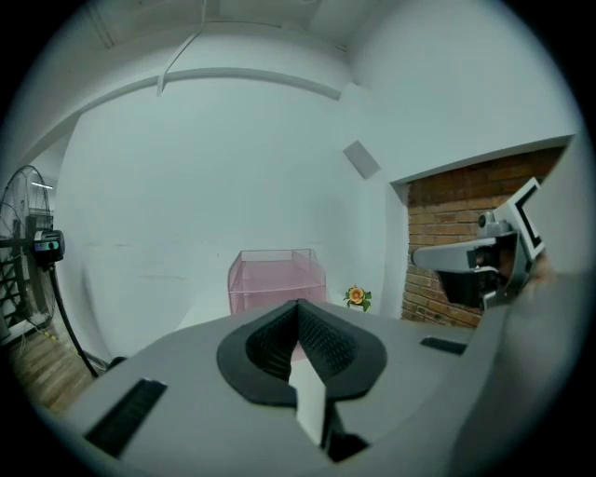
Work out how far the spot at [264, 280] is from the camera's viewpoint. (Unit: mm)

596 mm.

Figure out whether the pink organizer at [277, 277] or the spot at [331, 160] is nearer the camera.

The pink organizer at [277, 277].

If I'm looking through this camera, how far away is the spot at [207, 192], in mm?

557 mm.

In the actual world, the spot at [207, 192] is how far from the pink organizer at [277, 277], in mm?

500 mm.

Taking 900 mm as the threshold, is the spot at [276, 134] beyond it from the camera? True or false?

False.

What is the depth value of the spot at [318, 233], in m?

0.724 m.

